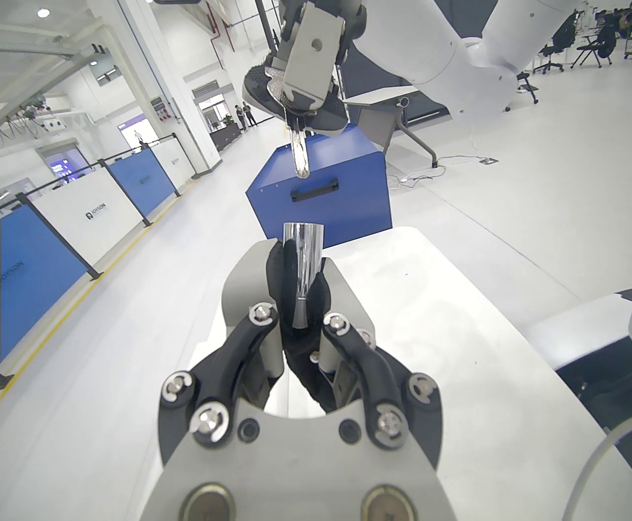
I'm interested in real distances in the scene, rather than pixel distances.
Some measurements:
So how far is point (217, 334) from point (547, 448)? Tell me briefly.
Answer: Straight line: 0.60 m.
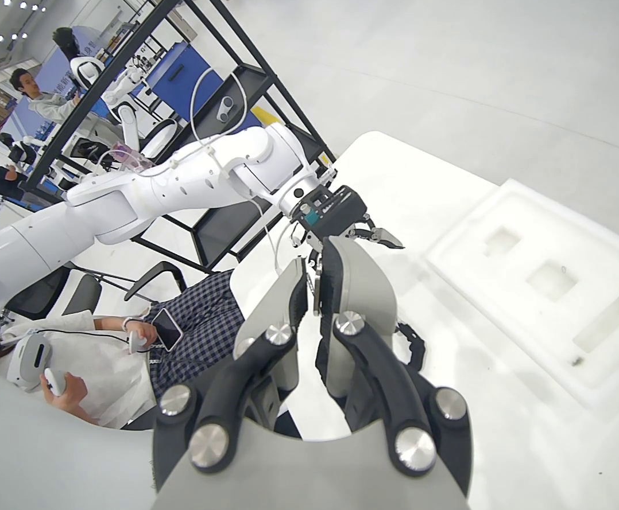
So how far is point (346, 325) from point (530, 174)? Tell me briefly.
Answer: Straight line: 1.37 m.
